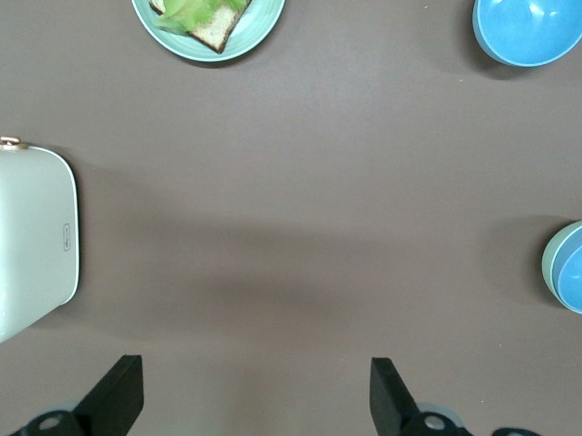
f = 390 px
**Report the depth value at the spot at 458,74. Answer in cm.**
51.9 cm

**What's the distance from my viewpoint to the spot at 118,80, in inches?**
20.4 in

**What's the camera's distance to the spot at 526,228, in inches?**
22.1 in

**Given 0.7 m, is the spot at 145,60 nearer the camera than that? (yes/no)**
Yes

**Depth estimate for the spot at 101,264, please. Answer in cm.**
57.0 cm

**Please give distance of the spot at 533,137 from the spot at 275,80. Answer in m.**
0.363 m

